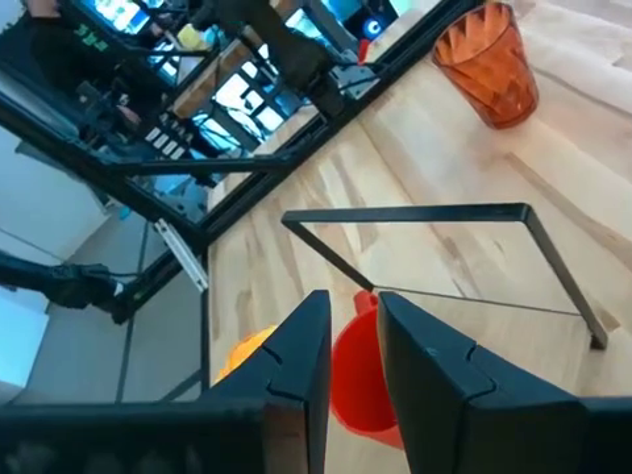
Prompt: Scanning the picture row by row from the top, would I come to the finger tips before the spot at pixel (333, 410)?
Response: yes

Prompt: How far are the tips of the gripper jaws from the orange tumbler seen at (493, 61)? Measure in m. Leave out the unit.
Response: 0.416

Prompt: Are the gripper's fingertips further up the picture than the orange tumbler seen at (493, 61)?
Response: no

